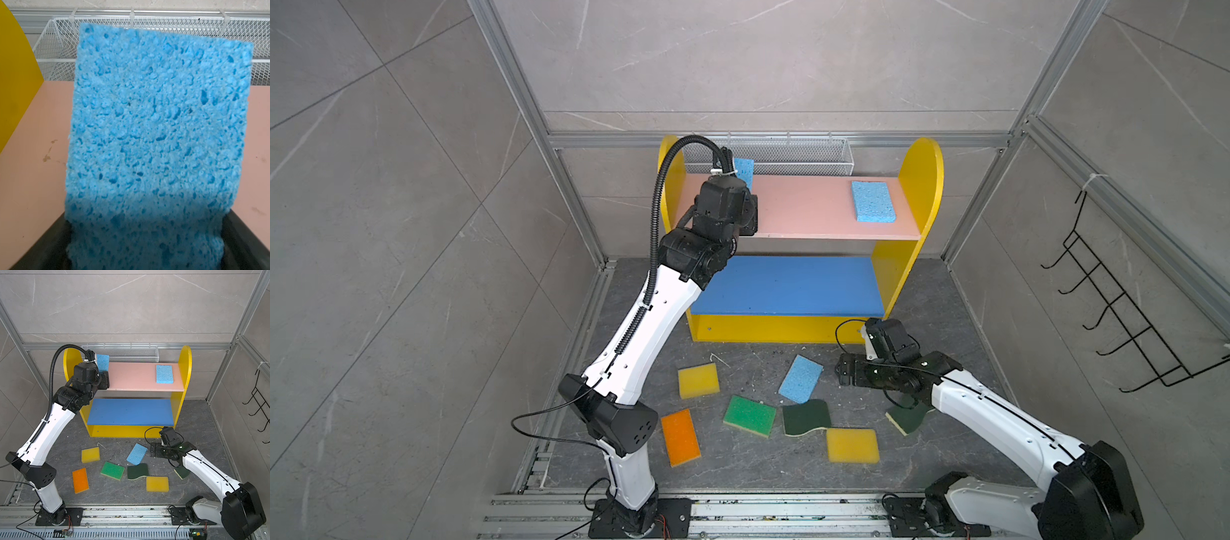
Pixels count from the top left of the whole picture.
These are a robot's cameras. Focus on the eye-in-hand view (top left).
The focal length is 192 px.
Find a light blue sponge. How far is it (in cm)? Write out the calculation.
Position in the image: (158, 127)
Endpoints: (68, 154), (241, 169)
Size in pixels = √((241 - 68)² + (169 - 154)²) = 174 px
Physical size ≈ 6.2 cm
Distance from the camera = focal length × physical size / size in pixels = 192 × 6.2 / 174 = 6.8 cm
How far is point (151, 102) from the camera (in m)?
0.067
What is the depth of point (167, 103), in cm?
6.8
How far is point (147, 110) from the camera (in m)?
0.067
